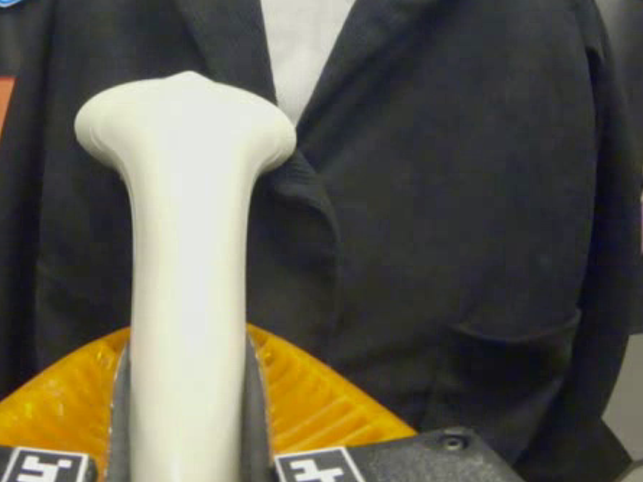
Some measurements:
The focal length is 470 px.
What's the z-distance of the jacket at pixel 457,168 from the camera (mm)? Return JSON.
Answer: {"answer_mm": 244}
In this picture, how far from the camera is the spot at 424,121 (mm)? Return JSON.
Answer: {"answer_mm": 244}
Compute the depth of the spot at 321,474 in camera coordinates. (Unit: mm) Return JSON.
Answer: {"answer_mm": 75}
